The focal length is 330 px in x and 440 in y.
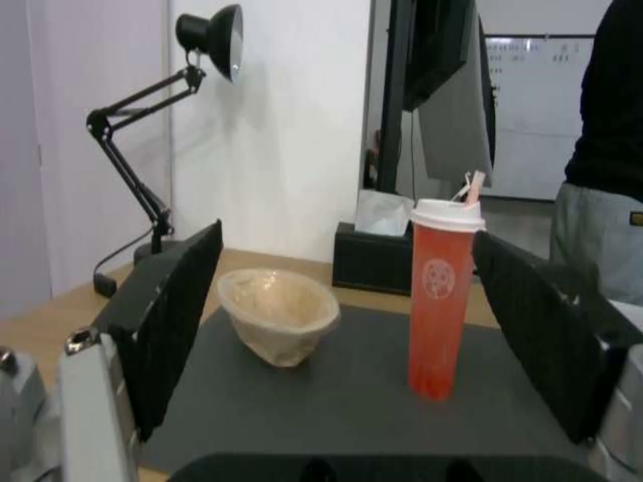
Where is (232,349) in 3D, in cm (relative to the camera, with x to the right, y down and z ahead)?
(-12.9, 12.0, 48.4)

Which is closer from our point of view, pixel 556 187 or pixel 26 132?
pixel 26 132

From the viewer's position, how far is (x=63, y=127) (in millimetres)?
929

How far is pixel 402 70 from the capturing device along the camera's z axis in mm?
913

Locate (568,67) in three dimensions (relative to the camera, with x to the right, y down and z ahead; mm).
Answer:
(1834, -966, 2350)

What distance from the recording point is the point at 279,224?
90.8 centimetres

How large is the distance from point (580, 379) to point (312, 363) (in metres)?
0.41

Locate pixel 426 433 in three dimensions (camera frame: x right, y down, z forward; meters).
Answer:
(0.122, 0.163, 0.365)

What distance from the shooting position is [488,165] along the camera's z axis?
1.65m

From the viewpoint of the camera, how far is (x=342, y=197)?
0.87 meters

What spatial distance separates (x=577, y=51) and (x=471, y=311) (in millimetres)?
2552

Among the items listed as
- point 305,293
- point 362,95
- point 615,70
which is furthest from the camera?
point 615,70

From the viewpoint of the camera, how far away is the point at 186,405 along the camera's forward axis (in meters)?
0.37

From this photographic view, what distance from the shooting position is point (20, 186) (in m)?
0.90

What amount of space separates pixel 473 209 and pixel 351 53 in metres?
0.55

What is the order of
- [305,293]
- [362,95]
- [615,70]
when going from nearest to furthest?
[305,293] < [362,95] < [615,70]

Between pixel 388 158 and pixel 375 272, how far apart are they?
1.129 ft

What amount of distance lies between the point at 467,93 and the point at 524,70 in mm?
1198

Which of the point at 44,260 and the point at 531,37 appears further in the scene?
the point at 531,37

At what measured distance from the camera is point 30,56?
906 mm

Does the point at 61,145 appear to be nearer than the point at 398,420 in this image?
No

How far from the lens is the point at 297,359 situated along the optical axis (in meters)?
0.45

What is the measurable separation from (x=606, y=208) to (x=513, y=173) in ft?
5.67
